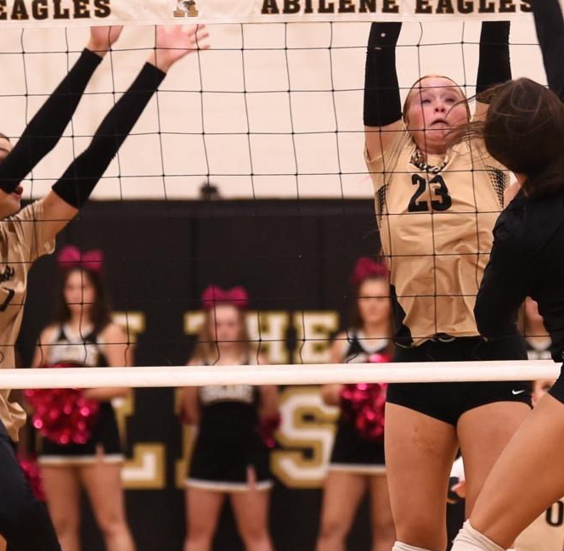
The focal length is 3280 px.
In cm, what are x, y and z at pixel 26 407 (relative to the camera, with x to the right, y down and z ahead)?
(-129, 67, 1657)

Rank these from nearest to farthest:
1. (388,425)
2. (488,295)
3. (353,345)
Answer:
1. (488,295)
2. (388,425)
3. (353,345)

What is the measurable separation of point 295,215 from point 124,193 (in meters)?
1.56

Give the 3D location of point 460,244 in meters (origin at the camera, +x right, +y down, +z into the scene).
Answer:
(0.57, -0.10, 10.41)

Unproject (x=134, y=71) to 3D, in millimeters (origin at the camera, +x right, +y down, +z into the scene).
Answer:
(-958, -1326, 21377)

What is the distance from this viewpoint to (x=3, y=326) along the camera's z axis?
36.1 feet

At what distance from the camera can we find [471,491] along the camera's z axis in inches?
391

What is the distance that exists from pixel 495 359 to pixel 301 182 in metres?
10.6

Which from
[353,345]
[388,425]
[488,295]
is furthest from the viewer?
[353,345]

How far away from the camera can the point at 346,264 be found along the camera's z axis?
1983 cm

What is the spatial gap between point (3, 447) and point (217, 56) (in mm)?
14146

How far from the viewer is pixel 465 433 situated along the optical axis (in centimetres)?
997

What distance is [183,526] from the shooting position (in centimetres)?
2014

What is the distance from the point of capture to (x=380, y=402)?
1857cm

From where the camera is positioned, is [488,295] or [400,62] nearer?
[488,295]

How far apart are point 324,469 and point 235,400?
908 mm

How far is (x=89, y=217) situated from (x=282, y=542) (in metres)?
2.33

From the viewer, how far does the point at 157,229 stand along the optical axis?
20.1 metres

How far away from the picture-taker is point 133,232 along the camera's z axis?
66.3 ft

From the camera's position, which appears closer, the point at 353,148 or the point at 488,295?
the point at 488,295

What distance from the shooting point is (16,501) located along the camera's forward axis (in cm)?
716

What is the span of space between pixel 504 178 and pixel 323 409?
9226mm

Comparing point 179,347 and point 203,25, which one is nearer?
point 203,25
